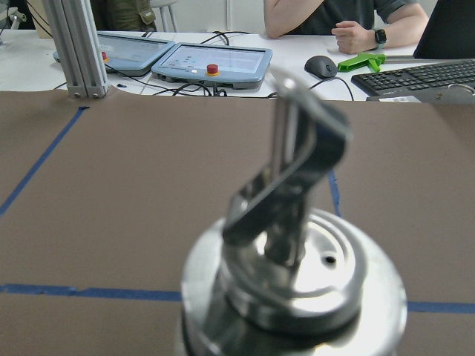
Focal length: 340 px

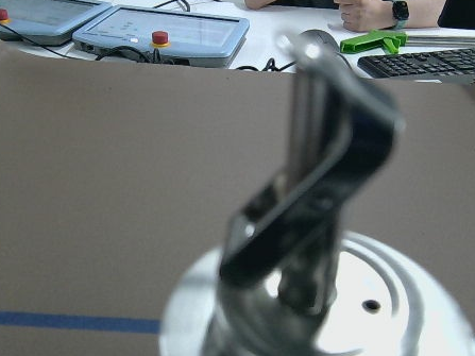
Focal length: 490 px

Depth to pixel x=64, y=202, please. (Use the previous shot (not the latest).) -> 41.2cm
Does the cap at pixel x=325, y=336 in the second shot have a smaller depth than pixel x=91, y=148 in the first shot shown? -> yes
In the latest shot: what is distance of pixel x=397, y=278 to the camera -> 16.1cm
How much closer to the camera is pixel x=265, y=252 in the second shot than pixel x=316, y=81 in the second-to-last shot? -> 78.2cm
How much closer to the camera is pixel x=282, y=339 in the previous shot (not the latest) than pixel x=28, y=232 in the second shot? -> 18.4cm
